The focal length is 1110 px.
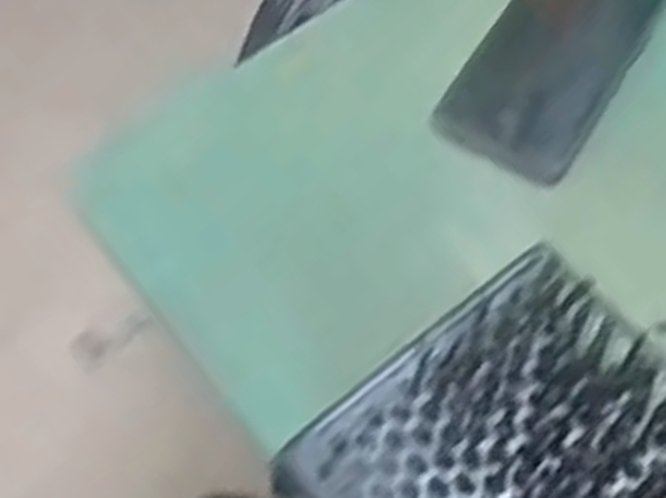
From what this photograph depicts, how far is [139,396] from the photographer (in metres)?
1.154

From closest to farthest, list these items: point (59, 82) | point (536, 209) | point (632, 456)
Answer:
point (632, 456) → point (536, 209) → point (59, 82)

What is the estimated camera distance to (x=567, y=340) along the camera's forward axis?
42.3 cm

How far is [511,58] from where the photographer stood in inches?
23.54

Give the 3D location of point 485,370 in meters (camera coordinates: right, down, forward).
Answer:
(0.058, 0.046, 0.425)

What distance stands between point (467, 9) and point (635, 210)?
14.9cm

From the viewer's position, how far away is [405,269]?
1.889ft

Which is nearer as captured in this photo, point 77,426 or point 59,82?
point 77,426

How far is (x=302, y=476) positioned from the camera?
414 mm

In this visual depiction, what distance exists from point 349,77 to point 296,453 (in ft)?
0.788

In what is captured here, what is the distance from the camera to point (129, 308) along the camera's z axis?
3.962 feet

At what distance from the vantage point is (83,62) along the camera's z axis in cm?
145.0

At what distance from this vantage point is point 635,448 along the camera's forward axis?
1.330 ft

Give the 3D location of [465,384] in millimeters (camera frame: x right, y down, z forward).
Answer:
(50, 51, 424)

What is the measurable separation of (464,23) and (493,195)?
0.107 m

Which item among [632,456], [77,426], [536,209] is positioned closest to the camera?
[632,456]

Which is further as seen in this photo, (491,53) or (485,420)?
(491,53)

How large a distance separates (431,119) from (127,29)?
95.8 centimetres

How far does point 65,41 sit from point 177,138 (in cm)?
94.4

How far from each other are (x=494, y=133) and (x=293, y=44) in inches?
4.79

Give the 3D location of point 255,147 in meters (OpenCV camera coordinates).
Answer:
(-0.040, -0.053, 0.576)

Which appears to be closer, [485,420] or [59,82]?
[485,420]

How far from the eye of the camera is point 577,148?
1.897ft
